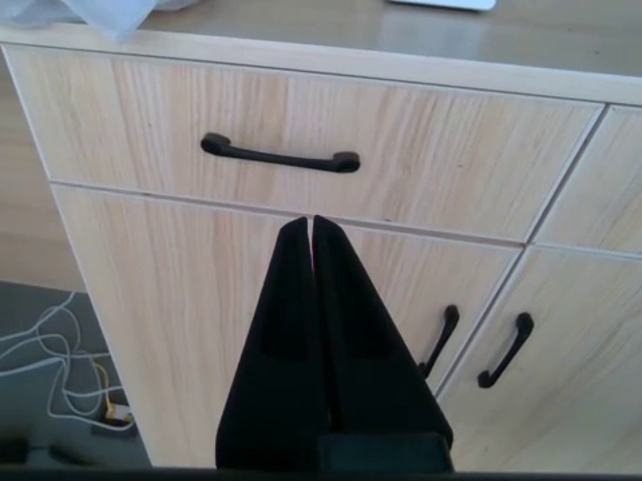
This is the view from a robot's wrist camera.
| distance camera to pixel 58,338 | 113.5 cm |
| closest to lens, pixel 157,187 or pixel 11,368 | pixel 157,187 |
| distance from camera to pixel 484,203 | 35.6 cm |
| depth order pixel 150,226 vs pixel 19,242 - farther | pixel 19,242 |
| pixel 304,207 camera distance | 37.1 cm |
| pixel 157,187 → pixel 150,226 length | 4.9 cm |
